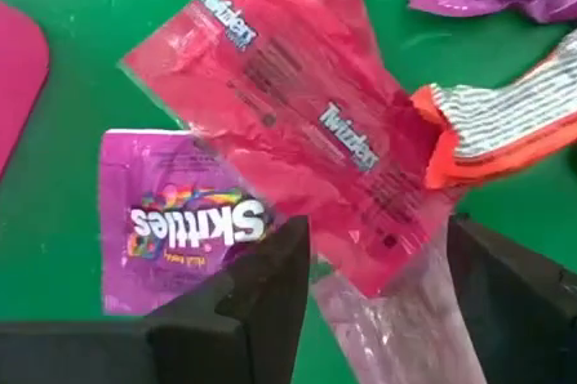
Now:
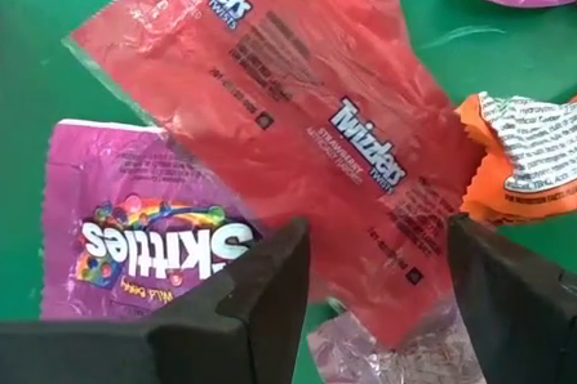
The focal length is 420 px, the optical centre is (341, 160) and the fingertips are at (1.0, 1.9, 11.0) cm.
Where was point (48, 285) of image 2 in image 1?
[106, 262]
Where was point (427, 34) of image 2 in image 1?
[393, 41]
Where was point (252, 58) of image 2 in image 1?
[258, 74]
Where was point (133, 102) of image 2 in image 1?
[170, 110]
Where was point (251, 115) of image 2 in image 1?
[258, 117]
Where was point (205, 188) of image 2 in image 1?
[226, 175]
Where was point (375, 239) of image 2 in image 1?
[357, 212]
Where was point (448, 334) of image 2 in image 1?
[423, 278]
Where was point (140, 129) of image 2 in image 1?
[171, 133]
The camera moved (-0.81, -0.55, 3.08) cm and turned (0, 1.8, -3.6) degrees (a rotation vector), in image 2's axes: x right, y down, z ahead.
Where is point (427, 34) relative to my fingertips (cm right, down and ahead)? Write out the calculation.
In image 1: (393, 41)
Lens distortion: small
Without the rotation = (393, 41) rotated by (0, -1.8, 3.6) degrees = (387, 45)
Disparity in x = 387 - 427 = -40 px
Pixels from centre = 387 - 341 = 46 px
Depth = (focal length * move right - pixels from centre * move ahead) / disparity = (420 * (-0.81) - 46 * 3.08) / (-40) = (-340.2 - 141.68) / (-40) = -481.88 / (-40) = 12.0 cm
Right of the camera = (x - centre x) * depth / focal length = (427 - 341) * 12.0 / 420 = 2.5 cm
Down from the camera = (y - centre y) * depth / focal length = (34 - 160) * 12.0 / 420 = -3.6 cm
Offset = (right, down, depth) - fingertips = (2.5, -3.6, 12.0) - (1.0, 1.9, 11.0) = (1.5, -5.5, 1.0) cm
Would the fingertips close on that exact spot? no
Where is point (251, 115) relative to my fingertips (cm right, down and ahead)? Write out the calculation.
In image 1: (258, 117)
Lens distortion: small
Without the rotation = (258, 117) rotated by (0, -1.8, 3.6) degrees = (247, 111)
Disparity in x = 247 - 251 = -4 px, too small to triangulate
Estimated depth ≈ 10.4 cm
Right of the camera = (x - centre x) * depth / focal length = (251 - 341) * 10.4 / 420 = -2.2 cm
Down from the camera = (y - centre y) * depth / focal length = (115 - 160) * 10.4 / 420 = -1.1 cm
Offset = (right, down, depth) - fingertips = (-2.2, -1.1, 10.4) - (1.0, 1.9, 11.0) = (-3.2, -3.0, -0.6) cm
Would the fingertips close on that exact spot? no
